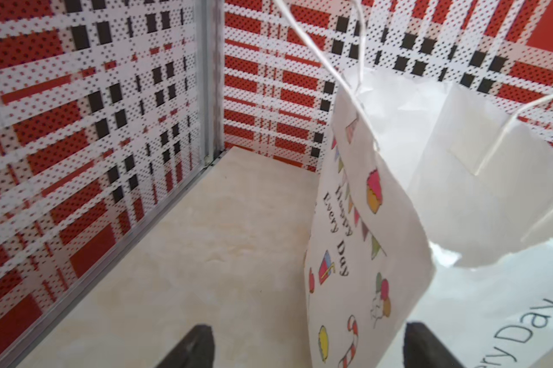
Query: 1 cm forward along the gripper axis — would that still leave it short of the bag at 513,256?
Result: yes
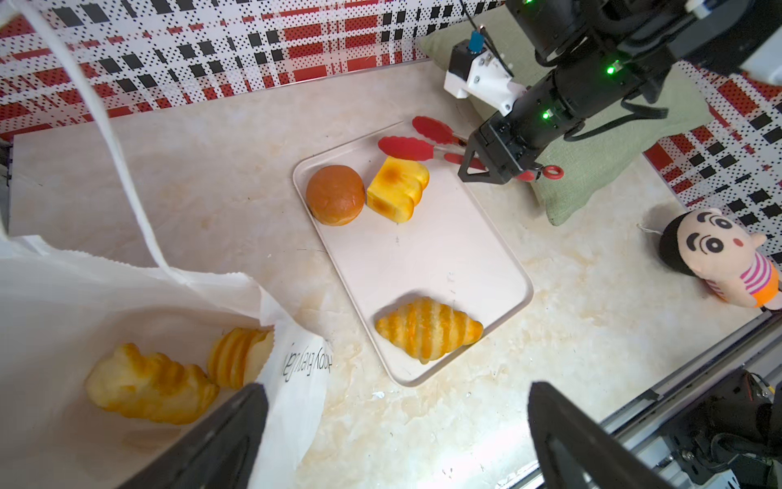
Query: 20 cm forward along the gripper axis — would that still leave it short of the brown bun at 335,187?
Result: yes
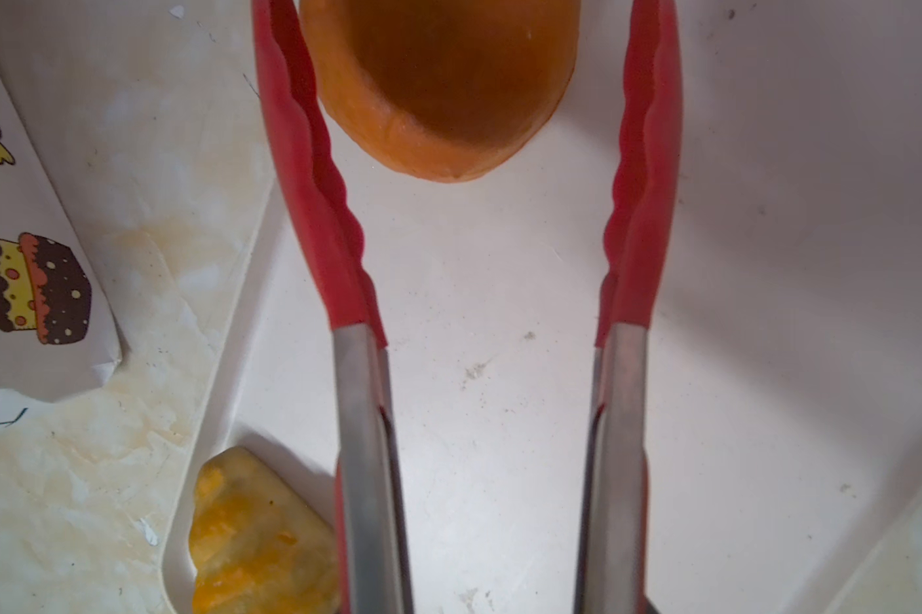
Query: 19 cm forward along the gripper axis — would that still leave it short of the round brown bun at 442,54?
Result: no
